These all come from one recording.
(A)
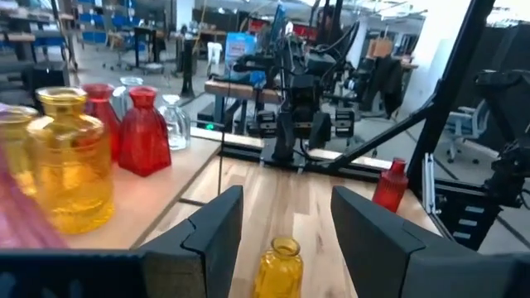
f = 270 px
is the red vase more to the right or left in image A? Left.
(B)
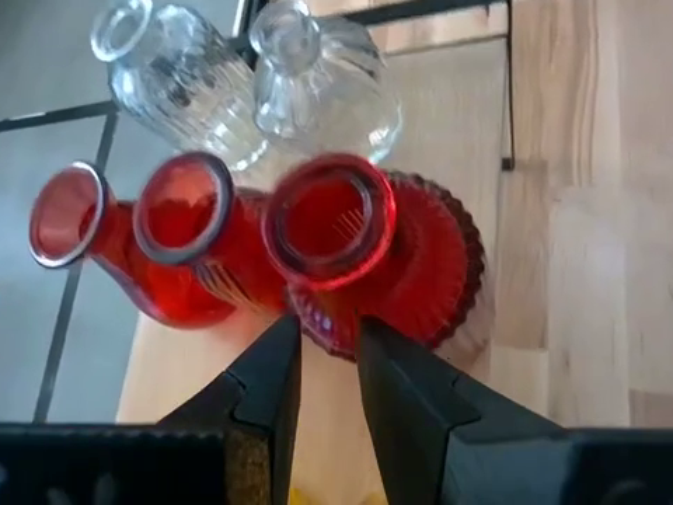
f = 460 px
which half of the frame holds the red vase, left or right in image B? Left.
